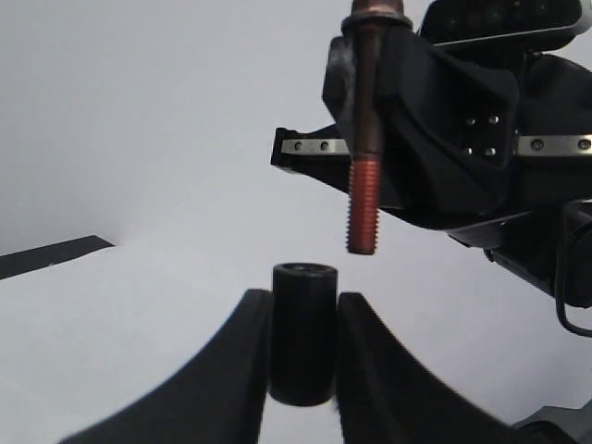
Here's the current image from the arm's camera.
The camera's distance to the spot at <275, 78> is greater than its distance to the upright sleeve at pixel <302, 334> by 617 millimeters.
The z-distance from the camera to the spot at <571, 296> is 266 millimeters.
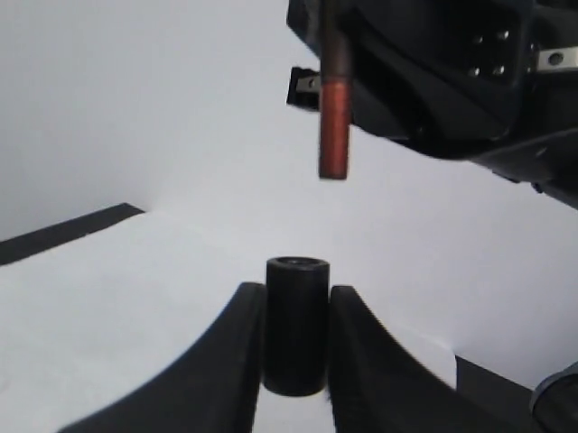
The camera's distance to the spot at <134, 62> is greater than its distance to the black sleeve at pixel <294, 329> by 672 millimeters.
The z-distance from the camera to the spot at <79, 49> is 810 millimeters.
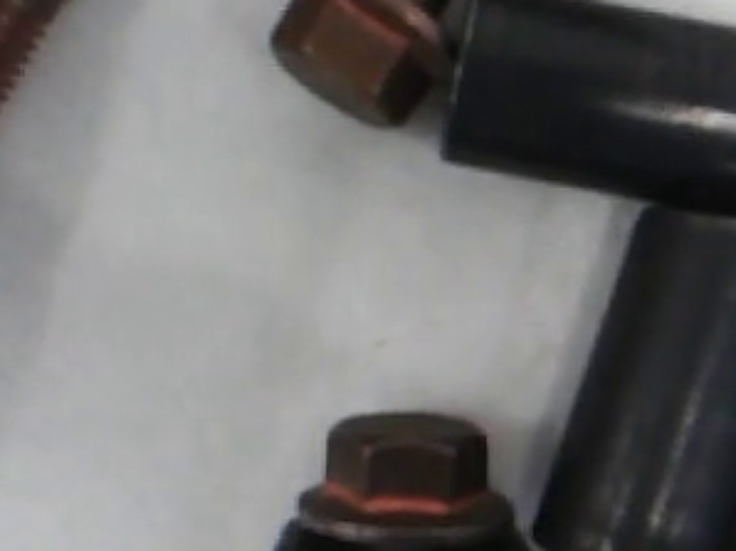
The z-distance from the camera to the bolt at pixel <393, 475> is 108 millimeters.
